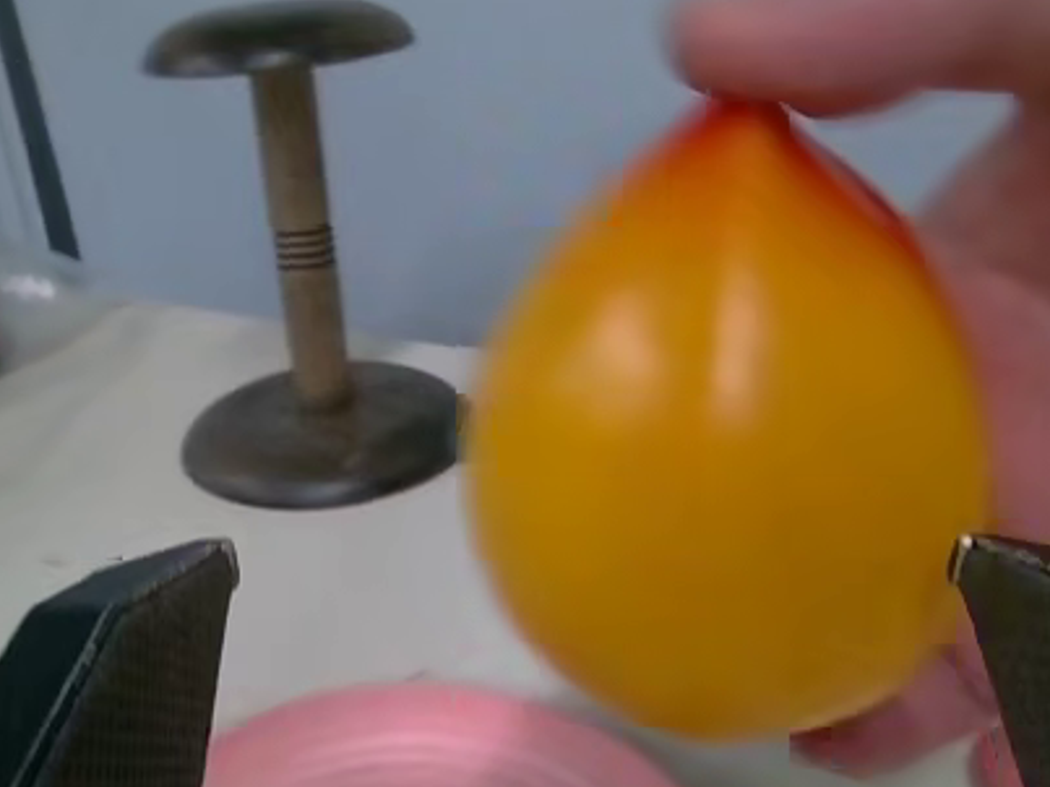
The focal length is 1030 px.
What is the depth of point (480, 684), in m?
0.385
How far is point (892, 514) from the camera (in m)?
0.107
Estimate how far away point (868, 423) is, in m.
0.105
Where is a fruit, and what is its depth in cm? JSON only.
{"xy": [730, 431], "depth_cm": 10.4}
